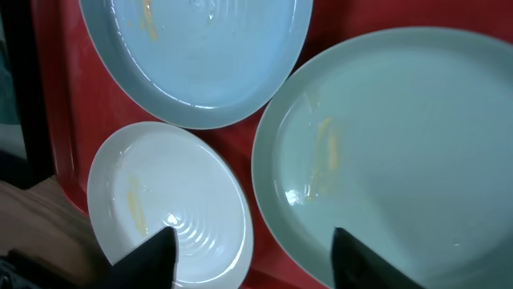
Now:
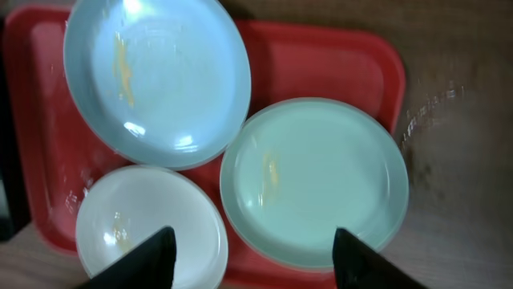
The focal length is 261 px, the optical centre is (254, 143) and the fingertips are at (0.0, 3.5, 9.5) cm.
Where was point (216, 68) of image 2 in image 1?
out of view
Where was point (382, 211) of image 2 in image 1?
out of view
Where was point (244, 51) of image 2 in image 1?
out of view
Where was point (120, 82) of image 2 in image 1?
[140, 10]
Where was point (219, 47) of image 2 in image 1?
out of view
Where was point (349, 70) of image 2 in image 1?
out of view
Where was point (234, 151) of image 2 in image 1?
[276, 114]
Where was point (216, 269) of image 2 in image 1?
[235, 269]
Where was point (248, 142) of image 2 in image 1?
[297, 102]
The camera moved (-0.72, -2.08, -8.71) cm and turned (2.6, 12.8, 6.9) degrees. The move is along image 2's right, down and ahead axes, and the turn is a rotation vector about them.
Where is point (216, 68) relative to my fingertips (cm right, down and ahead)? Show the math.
Match in image 1: out of view, so can't triangulate
Depth by eye ~ 25.9 cm
Right of the camera = (x - centre x) * depth / focal length = (216 - 254) * 25.9 / 261 = -3.8 cm
Down from the camera = (y - centre y) * depth / focal length = (68 - 143) * 25.9 / 261 = -7.4 cm
Offset = (right, down, depth) - fingertips = (-3.8, -7.4, 25.9) - (0.0, 3.5, 9.5) = (-3.8, -10.9, 16.4) cm
Would closing now pinch that exact spot? no
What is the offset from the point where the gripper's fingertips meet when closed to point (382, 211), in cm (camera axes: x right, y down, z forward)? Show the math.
Match in image 1: out of view, so can't triangulate
Depth by eye ~ 26.9 cm
Right of the camera ~ 13.4 cm
Down from the camera ~ 7.1 cm
Offset = (right, down, depth) - fingertips = (13.4, 7.1, 26.9) - (0.0, 3.5, 9.5) = (13.4, 3.6, 17.4) cm
Would closing now pinch that exact spot? no
